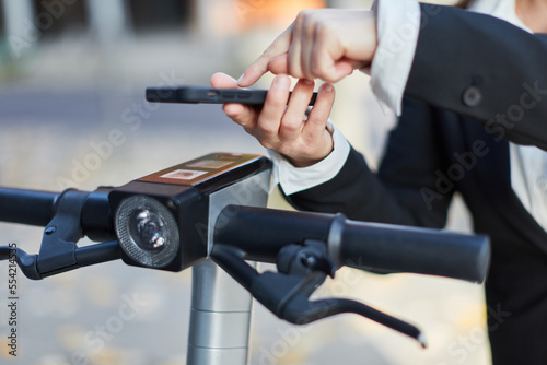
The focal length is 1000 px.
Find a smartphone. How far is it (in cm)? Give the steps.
Location: (208, 95)
Edge pixels: (147, 93), (315, 97)
Apparent size = sqrt((315 - 147)**2 + (97 - 93)**2) = 168 px
True size ~ 13.3 cm
Depth = focal length * true size / apparent size = 1000 * 13.3 / 168 = 79.2 cm
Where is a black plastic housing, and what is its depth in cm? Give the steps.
Location: (190, 199)
Edge pixels: (121, 252), (258, 155)
Apparent size = sqrt((258 - 121)**2 + (252 - 155)**2) = 168 px
True size ~ 13.1 cm
Depth = focal length * true size / apparent size = 1000 * 13.1 / 168 = 78.0 cm
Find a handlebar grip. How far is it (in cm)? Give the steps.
Location: (414, 250)
Edge pixels: (335, 244), (489, 259)
Apparent size = sqrt((489 - 335)**2 + (259 - 244)**2) = 155 px
True size ~ 11.4 cm
Depth = focal length * true size / apparent size = 1000 * 11.4 / 155 = 73.5 cm
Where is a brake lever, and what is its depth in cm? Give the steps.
Location: (301, 286)
Edge pixels: (211, 251), (423, 339)
Apparent size = sqrt((423 - 211)**2 + (339 - 251)**2) = 230 px
True size ~ 16.9 cm
Depth = focal length * true size / apparent size = 1000 * 16.9 / 230 = 73.5 cm
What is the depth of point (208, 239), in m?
0.806
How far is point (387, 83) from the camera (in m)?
0.820
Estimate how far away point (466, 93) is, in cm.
81.7
